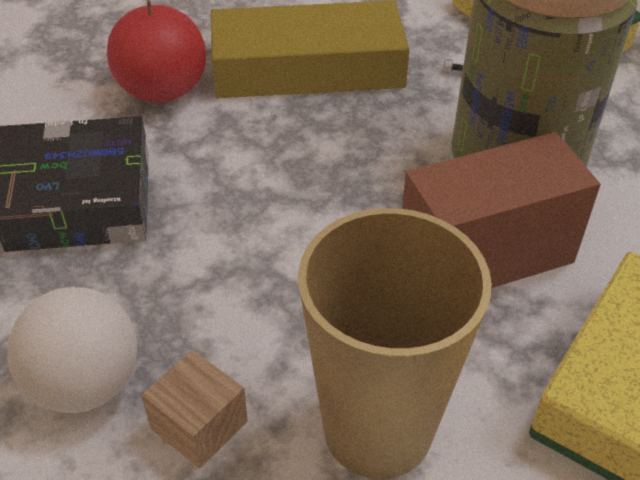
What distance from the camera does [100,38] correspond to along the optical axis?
612 mm

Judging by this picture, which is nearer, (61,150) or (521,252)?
(521,252)

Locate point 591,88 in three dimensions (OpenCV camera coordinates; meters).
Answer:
(0.139, -0.078, 0.446)

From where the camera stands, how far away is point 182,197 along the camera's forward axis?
1.654 feet

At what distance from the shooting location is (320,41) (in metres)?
0.557

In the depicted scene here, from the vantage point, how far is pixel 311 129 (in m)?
0.546

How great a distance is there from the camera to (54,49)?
0.603 metres

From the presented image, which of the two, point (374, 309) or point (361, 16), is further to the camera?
point (361, 16)

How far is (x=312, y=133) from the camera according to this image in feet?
1.783

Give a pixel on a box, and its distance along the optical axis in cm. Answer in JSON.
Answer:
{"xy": [308, 49], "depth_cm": 55.1}

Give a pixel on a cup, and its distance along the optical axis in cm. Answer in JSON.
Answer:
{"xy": [389, 305], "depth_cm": 37.8}

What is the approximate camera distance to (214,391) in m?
0.382

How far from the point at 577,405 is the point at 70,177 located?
0.285 meters

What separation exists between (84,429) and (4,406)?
42mm

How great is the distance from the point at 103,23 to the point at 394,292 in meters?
0.361

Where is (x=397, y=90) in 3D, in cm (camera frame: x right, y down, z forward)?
(5.1, -9.8, 57.4)

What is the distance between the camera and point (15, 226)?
46.1cm

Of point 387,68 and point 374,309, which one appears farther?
point 387,68

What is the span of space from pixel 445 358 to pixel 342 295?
0.228 ft
